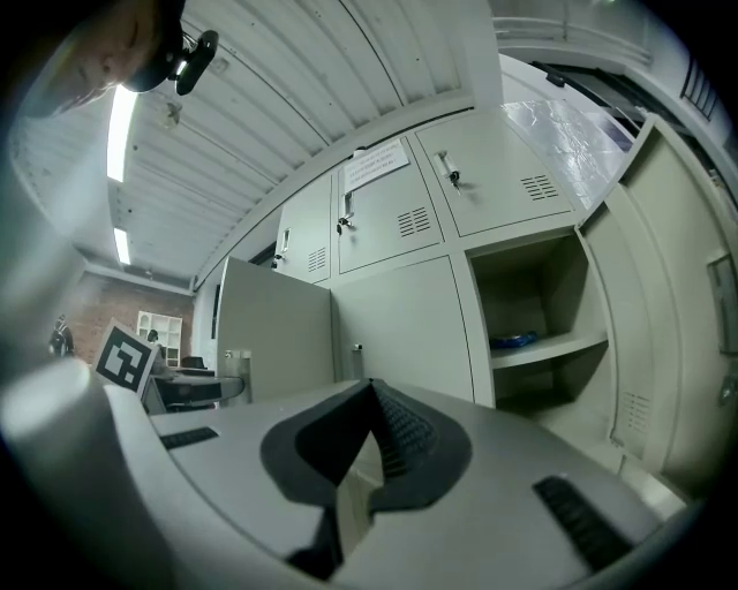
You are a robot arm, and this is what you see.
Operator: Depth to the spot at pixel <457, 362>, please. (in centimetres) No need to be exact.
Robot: 27
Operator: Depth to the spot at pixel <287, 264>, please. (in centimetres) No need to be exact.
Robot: 57
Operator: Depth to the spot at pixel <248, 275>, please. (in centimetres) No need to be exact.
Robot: 25
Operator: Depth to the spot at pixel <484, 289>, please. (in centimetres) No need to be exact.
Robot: 60
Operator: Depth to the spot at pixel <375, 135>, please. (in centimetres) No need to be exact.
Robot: 110
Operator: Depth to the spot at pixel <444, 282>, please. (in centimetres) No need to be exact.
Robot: 31
